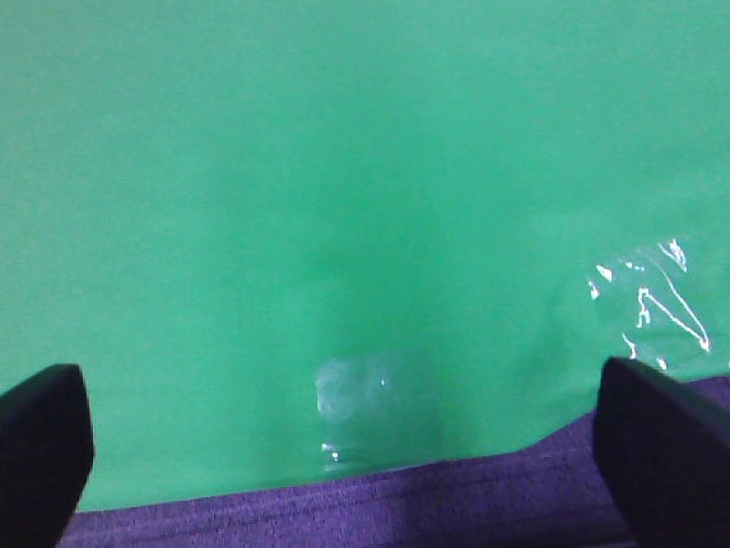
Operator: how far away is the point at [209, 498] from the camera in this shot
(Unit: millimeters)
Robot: 324 mm
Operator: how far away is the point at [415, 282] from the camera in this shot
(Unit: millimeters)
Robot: 346 mm
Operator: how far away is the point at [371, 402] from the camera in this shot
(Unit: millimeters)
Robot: 330 mm
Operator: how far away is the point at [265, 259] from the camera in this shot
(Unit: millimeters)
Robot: 348 mm
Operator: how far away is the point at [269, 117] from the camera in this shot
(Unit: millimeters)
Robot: 368 mm
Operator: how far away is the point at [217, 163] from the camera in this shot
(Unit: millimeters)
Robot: 361 mm
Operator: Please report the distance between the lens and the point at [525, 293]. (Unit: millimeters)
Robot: 345 mm
